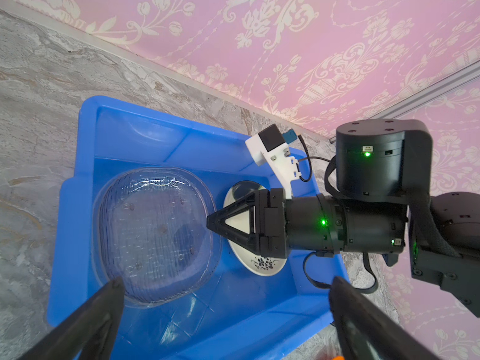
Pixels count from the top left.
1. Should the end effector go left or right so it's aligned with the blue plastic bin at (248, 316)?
Confirmed: right.
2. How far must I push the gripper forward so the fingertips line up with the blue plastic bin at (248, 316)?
Estimated 4.7 in.
